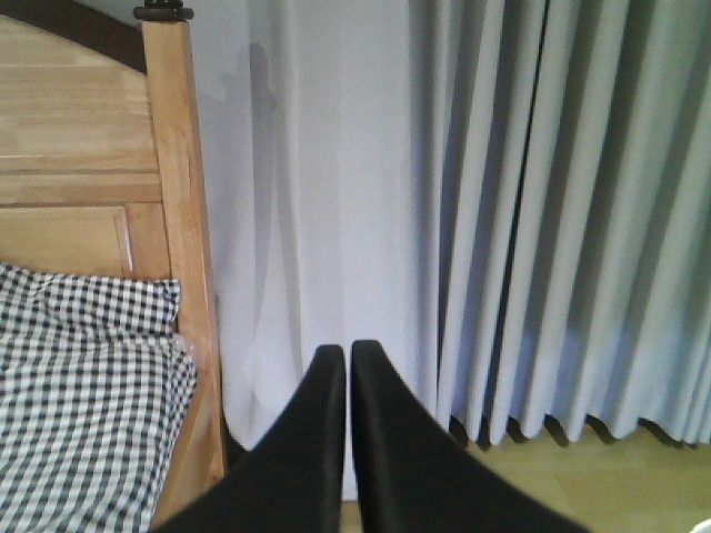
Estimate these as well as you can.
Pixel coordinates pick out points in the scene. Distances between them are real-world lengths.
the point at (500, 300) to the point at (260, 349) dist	57.2 cm.
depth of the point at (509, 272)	127.2 cm.
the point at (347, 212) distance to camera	108.9 cm.
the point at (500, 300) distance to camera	130.0 cm.
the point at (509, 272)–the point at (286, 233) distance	54.4 cm.
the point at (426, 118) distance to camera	112.8 cm.
